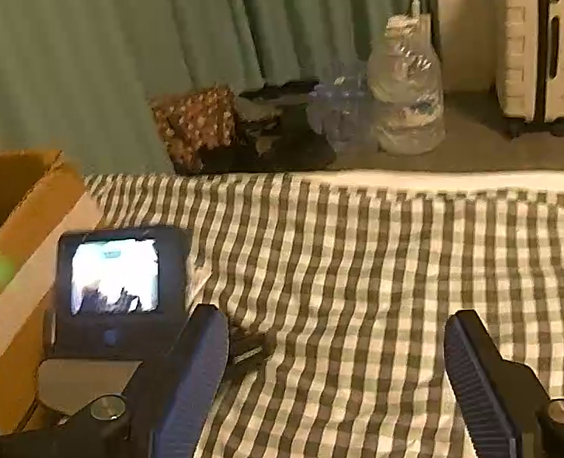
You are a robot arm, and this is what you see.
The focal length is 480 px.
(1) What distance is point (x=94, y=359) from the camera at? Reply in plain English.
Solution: It's about 0.24 meters away.
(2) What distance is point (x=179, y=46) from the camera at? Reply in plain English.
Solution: It's about 1.72 meters away.
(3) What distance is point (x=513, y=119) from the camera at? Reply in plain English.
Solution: It's about 1.49 meters away.
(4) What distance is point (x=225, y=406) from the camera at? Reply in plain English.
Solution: It's about 0.33 meters away.
